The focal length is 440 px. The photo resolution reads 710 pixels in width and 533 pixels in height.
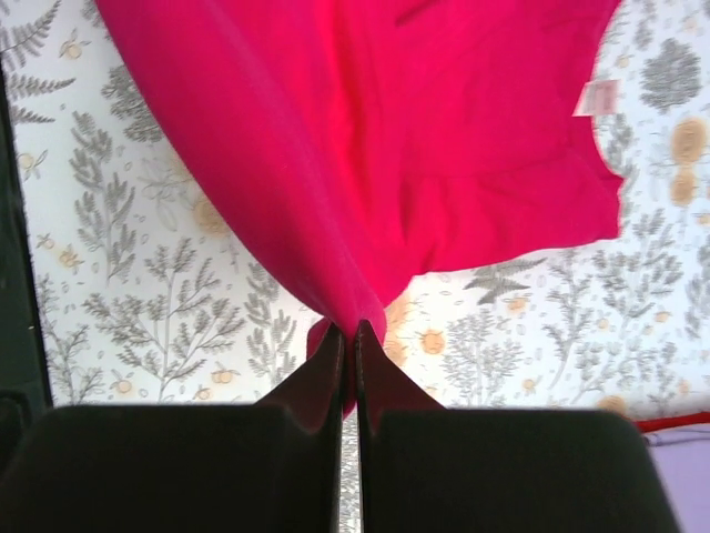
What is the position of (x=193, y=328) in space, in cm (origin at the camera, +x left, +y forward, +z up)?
(11.5, 31.0, -4.0)

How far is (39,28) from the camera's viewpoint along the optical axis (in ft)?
0.837

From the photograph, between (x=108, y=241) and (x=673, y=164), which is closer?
(x=108, y=241)

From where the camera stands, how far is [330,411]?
0.073 meters

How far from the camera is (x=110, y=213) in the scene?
0.283 meters

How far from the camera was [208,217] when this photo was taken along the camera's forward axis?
29.8 centimetres

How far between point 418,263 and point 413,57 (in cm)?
14.5

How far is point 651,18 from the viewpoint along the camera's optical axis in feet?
1.151

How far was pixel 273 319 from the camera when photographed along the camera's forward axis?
1.059 feet

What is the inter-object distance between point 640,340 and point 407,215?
27.6 cm

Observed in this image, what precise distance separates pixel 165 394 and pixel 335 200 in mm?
186

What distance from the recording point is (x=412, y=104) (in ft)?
0.994

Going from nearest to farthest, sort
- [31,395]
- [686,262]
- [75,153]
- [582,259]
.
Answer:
1. [75,153]
2. [31,395]
3. [582,259]
4. [686,262]

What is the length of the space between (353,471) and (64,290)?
0.302 m

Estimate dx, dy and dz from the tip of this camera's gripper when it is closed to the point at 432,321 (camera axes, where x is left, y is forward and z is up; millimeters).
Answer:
(-64, 205, -21)

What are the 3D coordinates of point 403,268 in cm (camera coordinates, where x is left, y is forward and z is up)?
(-3.5, 32.2, 0.2)

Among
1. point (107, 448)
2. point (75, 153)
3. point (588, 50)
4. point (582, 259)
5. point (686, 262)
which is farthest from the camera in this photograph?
point (686, 262)

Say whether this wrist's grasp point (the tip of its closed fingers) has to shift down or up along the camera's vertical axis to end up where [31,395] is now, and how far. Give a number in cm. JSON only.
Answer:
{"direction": "down", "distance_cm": 6.5}

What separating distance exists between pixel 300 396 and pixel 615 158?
38.6cm

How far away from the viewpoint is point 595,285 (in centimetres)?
38.8

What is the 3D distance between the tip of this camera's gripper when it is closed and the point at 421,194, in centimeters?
18.8

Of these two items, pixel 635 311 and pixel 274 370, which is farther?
pixel 635 311

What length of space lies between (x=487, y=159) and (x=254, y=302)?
203mm

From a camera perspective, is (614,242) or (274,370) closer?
(274,370)

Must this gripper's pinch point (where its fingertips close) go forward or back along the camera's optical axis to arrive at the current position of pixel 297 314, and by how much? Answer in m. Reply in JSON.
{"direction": "forward", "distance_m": 0.177}

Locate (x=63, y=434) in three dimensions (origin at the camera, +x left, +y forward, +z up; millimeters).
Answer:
(22, 33, -12)

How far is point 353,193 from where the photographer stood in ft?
0.975
